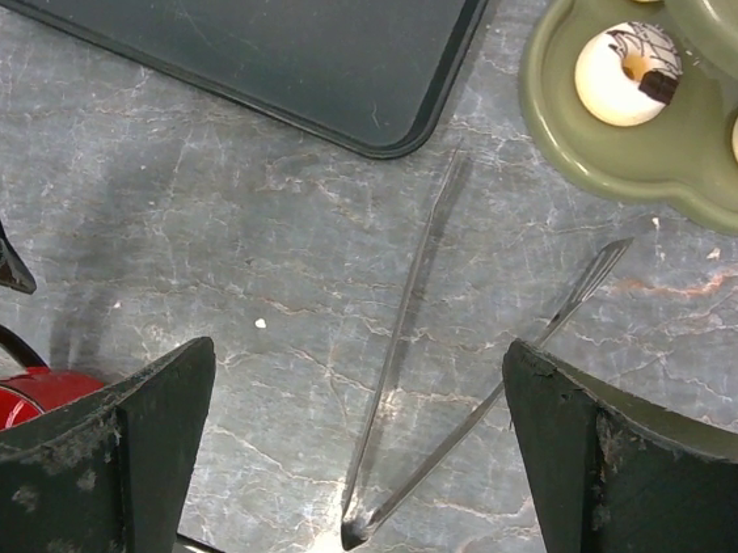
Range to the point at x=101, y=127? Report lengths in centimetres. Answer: approximately 35.7 centimetres
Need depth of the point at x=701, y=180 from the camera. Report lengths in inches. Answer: approximately 14.4 inches
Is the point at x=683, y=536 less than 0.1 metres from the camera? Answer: yep
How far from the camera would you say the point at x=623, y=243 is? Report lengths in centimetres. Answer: approximately 36.6 centimetres
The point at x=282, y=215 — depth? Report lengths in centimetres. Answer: approximately 35.7 centimetres
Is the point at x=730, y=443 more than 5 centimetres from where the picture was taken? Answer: yep
